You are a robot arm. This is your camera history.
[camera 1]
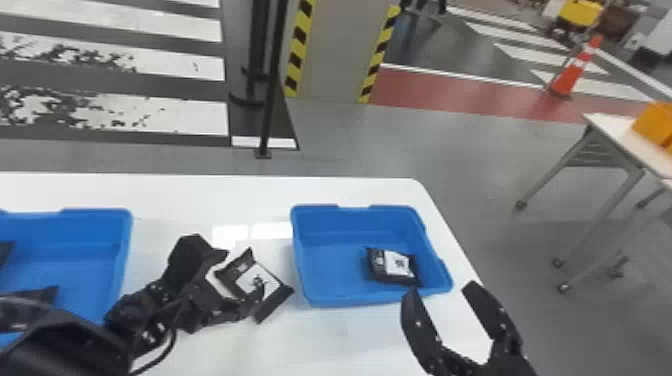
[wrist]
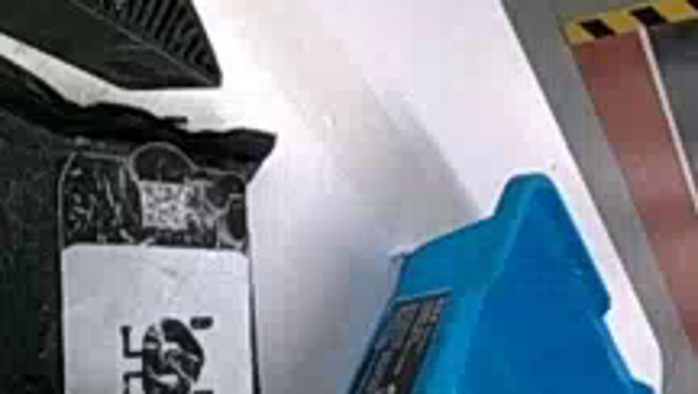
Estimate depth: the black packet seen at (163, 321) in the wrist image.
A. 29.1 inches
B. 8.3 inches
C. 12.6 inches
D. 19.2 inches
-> B
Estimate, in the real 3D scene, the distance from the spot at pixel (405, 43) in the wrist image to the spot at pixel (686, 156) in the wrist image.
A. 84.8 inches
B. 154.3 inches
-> B
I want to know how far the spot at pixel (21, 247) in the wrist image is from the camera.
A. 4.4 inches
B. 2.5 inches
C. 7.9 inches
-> C
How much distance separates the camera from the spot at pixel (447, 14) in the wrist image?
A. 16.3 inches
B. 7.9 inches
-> A
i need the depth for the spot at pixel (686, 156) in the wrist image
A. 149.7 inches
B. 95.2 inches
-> A
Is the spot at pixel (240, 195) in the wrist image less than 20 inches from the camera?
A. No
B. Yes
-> B
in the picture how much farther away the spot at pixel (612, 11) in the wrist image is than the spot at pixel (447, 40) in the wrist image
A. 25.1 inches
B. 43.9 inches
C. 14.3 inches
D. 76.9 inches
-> D
